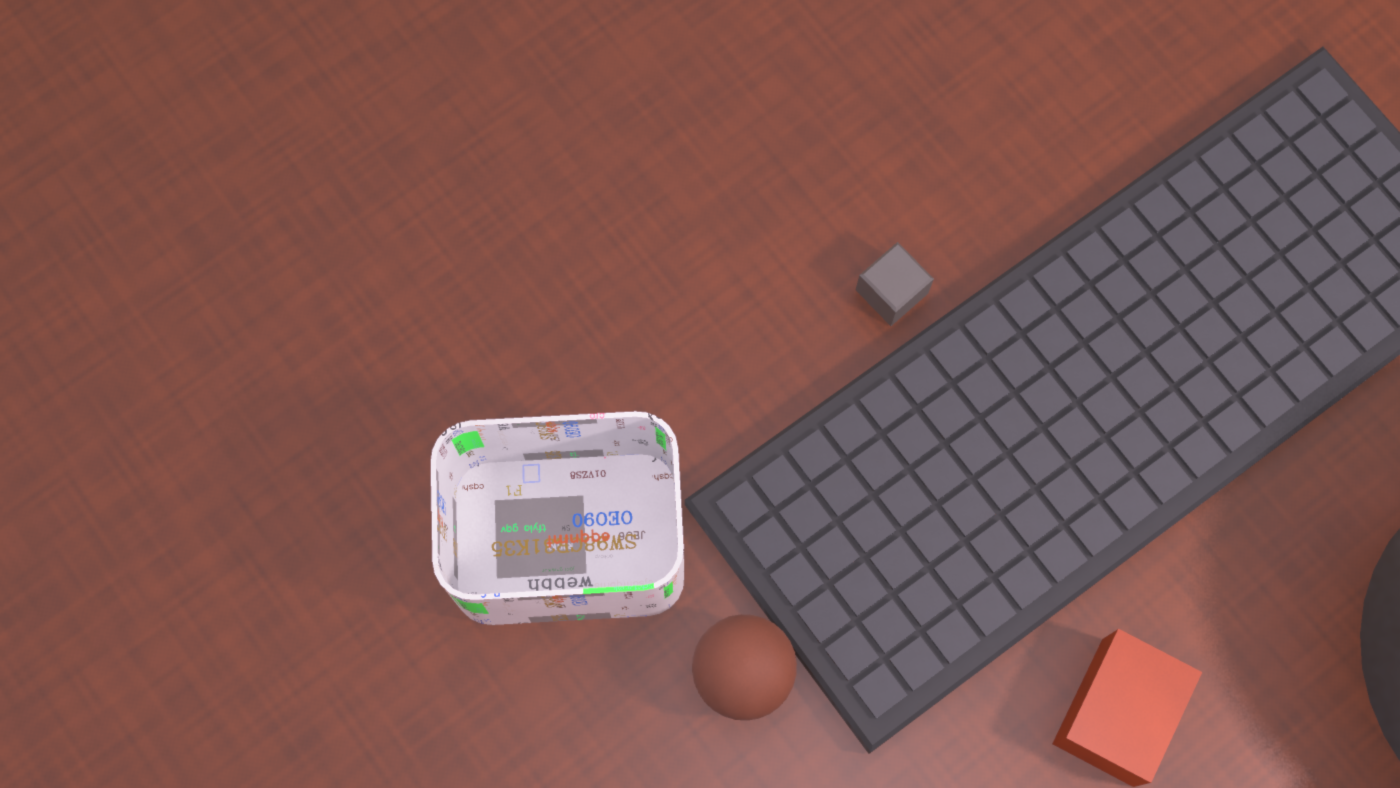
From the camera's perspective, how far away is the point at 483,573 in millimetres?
777

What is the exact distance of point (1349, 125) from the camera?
0.818m

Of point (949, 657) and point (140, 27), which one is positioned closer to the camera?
point (949, 657)

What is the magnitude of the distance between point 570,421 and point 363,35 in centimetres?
23.5

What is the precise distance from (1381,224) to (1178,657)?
21.2cm

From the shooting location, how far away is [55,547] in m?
0.782

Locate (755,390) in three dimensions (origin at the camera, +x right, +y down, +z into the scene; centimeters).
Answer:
(2.4, -0.2, 80.2)

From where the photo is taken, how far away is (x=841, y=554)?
765 mm

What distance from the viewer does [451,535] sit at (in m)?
0.761

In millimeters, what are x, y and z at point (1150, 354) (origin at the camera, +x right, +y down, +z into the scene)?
(194, -17, 790)

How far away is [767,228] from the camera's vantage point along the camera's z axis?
822 mm

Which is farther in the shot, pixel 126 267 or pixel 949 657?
pixel 126 267

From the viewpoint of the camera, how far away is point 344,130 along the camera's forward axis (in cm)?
83.3

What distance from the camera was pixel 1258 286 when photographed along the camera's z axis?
0.797m

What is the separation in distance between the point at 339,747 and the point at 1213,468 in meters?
0.385

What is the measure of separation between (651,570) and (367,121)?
0.245 meters
